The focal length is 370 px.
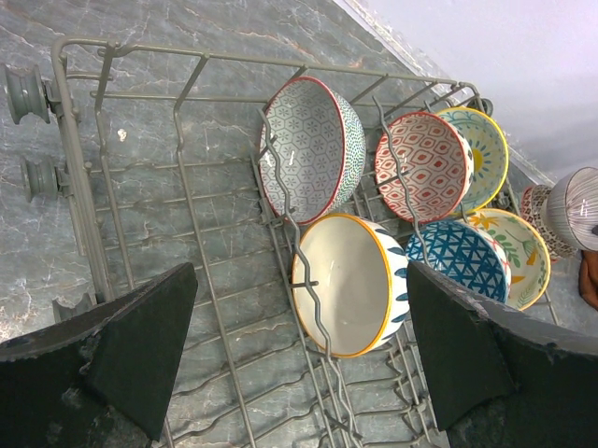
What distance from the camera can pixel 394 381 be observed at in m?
0.381

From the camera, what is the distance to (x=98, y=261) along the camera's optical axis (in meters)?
0.174

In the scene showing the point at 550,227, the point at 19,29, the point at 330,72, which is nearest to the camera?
the point at 19,29

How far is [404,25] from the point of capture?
0.497m

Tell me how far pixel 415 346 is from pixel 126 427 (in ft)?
1.197

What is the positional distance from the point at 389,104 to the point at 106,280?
1.365 feet

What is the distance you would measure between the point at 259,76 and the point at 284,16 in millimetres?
100

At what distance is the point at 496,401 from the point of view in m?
0.073

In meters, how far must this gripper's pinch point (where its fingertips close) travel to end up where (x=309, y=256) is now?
0.166

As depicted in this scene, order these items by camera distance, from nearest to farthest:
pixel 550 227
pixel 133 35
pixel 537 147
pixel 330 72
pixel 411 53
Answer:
pixel 133 35
pixel 330 72
pixel 550 227
pixel 411 53
pixel 537 147

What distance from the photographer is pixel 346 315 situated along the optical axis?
0.281 m

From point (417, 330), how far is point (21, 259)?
25.2cm

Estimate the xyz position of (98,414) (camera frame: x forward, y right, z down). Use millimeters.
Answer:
(84, -48, 45)

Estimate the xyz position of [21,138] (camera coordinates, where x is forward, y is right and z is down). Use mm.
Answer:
(254, -199, -60)

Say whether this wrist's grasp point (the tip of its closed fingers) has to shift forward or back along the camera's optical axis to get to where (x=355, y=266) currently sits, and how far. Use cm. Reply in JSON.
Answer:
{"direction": "forward", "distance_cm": 13.2}

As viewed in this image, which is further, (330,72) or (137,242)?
(330,72)

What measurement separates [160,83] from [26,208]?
0.491 ft

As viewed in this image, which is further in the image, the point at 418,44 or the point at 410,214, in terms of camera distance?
the point at 418,44

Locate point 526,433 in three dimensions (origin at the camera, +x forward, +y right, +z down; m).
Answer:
(0.067, 0.041, 0.039)

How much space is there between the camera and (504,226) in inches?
16.14

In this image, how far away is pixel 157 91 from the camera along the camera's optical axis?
0.318 m

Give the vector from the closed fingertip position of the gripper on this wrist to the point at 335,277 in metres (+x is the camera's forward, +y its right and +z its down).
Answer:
(0.147, 0.028, 0.025)

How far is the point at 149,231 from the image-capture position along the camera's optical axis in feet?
0.938

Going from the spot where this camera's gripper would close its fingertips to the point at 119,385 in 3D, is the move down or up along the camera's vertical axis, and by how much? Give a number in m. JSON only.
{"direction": "down", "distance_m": 0.022}

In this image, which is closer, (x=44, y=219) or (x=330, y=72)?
(x=44, y=219)

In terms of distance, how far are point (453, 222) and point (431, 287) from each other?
277 mm

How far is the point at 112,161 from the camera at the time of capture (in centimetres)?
28.4
